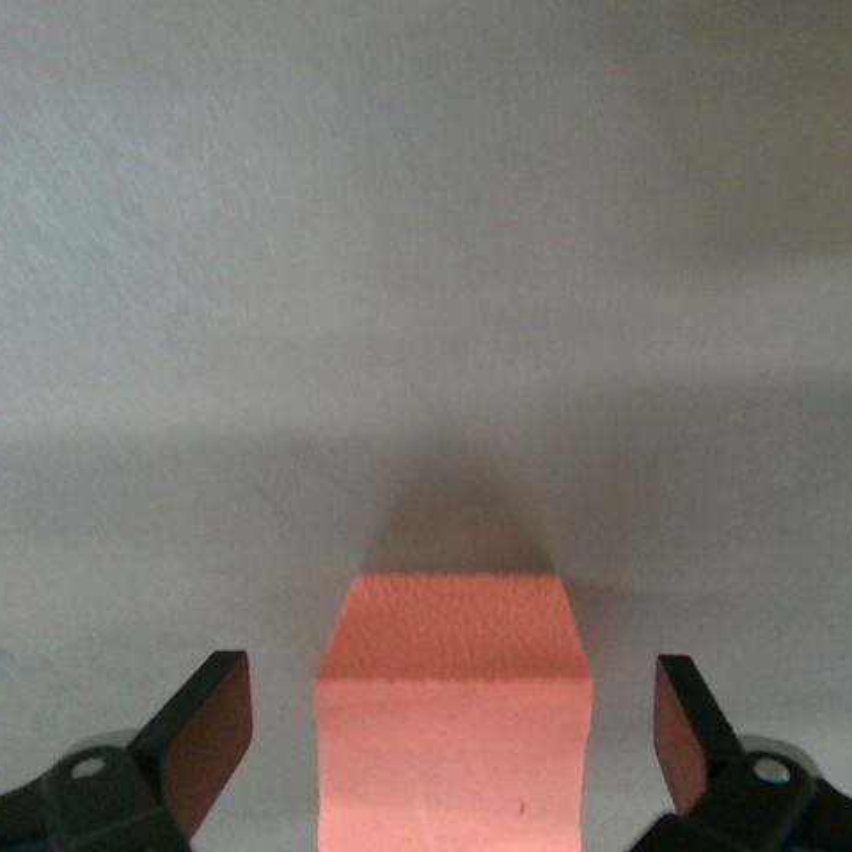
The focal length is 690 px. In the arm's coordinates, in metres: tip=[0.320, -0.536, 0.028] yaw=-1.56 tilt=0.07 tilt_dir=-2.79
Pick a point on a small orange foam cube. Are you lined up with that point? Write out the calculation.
Small orange foam cube: at (449, 710)
Going straight down, the gripper lands at: (452, 693)
Gap right in the picture ≈ 0.001 m
Gap up in the picture ≈ 0.010 m (measured in the arm's xy plane; from this camera angle, the point appears below the landing spot)
Picture right, in the arm's axes = (cos(yaw), sin(yaw)) = (cos(-1.56), sin(-1.56)) = (0.011, -1.000)
Picture up, in the arm's axes = (-sin(yaw), cos(yaw)) = (1.000, 0.011)
Move = gap right × picture right + gap up × picture up = 0.001 × (0.011, -1.000) + 0.010 × (1.000, 0.011) = (0.010, -0.001) m
Goal = tip + move = (0.320, -0.536) + (0.010, -0.001) = (0.330, -0.537) m
Length of the move = √(0.010² + (-0.001)²) = 0.010 m
Lined up (within 0.02 m)? 0.010 < 0.02, so yes
